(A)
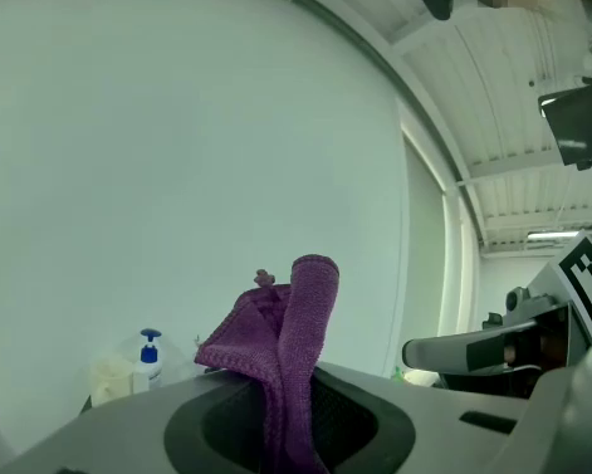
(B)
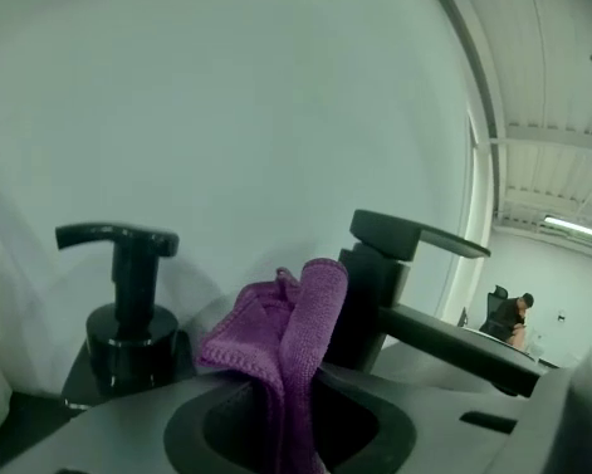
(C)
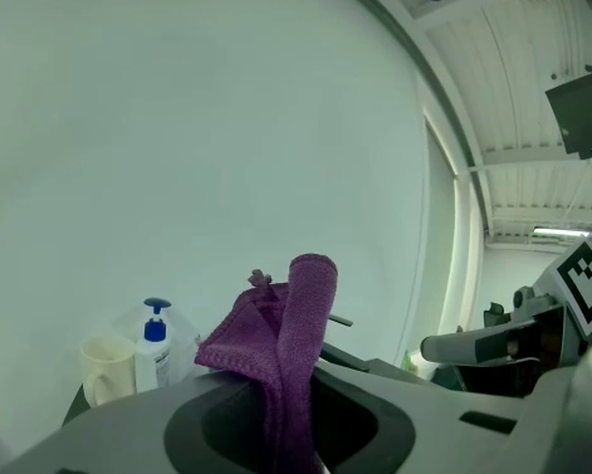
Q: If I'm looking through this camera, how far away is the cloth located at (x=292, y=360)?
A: approx. 7.4 cm
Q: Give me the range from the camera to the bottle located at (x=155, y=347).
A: approx. 18.6 cm
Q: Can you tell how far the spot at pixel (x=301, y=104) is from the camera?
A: approx. 43.8 cm
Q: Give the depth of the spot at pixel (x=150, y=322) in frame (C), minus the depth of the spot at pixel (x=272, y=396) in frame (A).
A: 13.7 cm
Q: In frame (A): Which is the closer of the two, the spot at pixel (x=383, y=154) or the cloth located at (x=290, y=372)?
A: the cloth located at (x=290, y=372)
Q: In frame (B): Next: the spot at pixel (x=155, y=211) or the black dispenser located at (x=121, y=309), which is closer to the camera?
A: the black dispenser located at (x=121, y=309)
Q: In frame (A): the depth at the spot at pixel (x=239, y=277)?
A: approx. 41.7 cm
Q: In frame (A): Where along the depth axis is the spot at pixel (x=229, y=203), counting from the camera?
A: approx. 43.0 cm
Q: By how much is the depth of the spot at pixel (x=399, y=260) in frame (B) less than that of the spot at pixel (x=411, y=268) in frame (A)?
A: 119.8 cm
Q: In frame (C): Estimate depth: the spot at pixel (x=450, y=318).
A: approx. 182.9 cm
